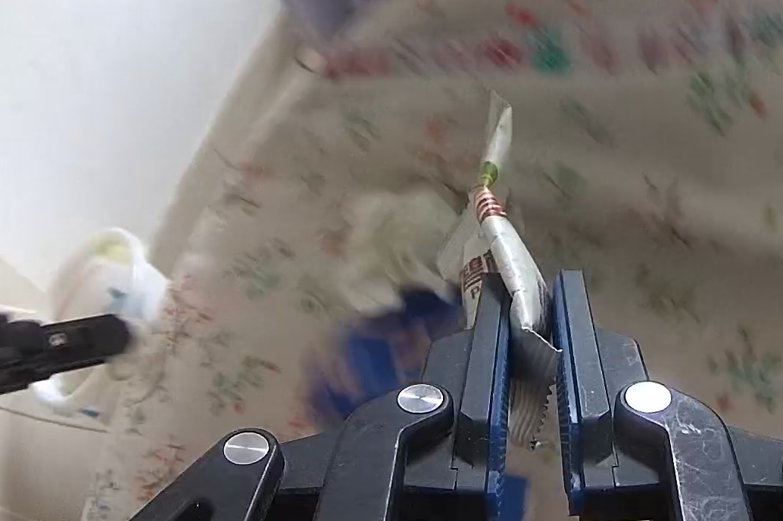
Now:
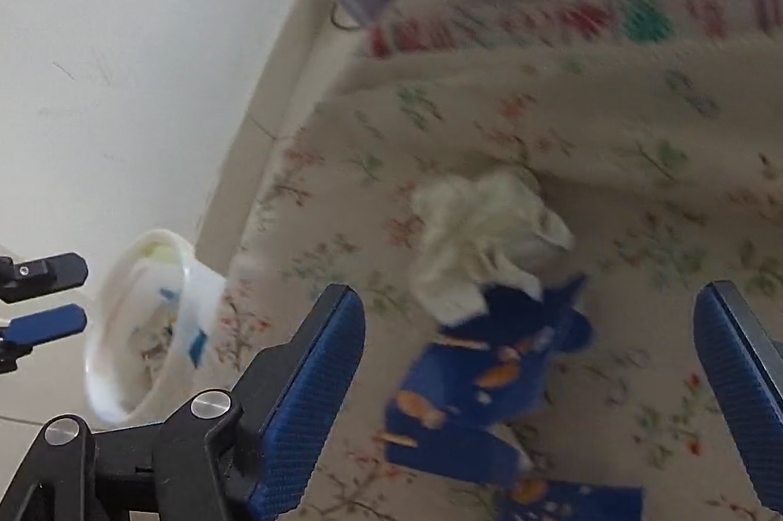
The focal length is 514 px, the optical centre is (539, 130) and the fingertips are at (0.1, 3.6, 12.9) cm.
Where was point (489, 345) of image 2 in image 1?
[403, 340]
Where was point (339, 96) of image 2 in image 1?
[292, 115]
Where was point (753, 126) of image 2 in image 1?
[641, 153]
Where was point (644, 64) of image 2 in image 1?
[545, 93]
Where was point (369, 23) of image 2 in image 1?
[323, 48]
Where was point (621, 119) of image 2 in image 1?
[526, 142]
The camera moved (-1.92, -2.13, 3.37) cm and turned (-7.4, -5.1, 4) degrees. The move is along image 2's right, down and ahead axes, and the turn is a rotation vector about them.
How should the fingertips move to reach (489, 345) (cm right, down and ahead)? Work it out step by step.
Match in image 1: (403, 340)
Lens distortion: large, but it has little effect on this depth
With the camera's turn undone = (403, 340) rotated by (7.4, 5.1, -4) degrees = (467, 270)
Shift in y = 270 - 345 = -75 px
Pixels from centre = 270 - 130 = 140 px
Depth = (focal length * move down - pixels from centre * move ahead) / shift = (514 * (-2.13) - 140 * 3.37) / (-75) = (-1094.82 - 471.8) / (-75) = -1566.62 / (-75) = 20.9 cm
Right of the camera ≈ -2.2 cm
Down from the camera ≈ 9.3 cm
Offset = (right, down, depth) - fingertips = (-2.2, 9.3, 20.9) - (0.1, 3.6, 12.9) = (-2.3, 5.7, 8.0) cm
Would the fingertips close on that exact spot? no
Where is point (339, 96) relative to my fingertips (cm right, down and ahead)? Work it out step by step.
Match in image 1: (292, 115)
Lens distortion: too large to triangulate
Depth ≈ 29.0 cm
Right of the camera ≈ -11.9 cm
Down from the camera ≈ -2.0 cm
Offset = (right, down, depth) - fingertips = (-11.9, -2.0, 29.0) - (0.1, 3.6, 12.9) = (-12.0, -5.6, 16.1) cm
Would the fingertips close on that exact spot? no
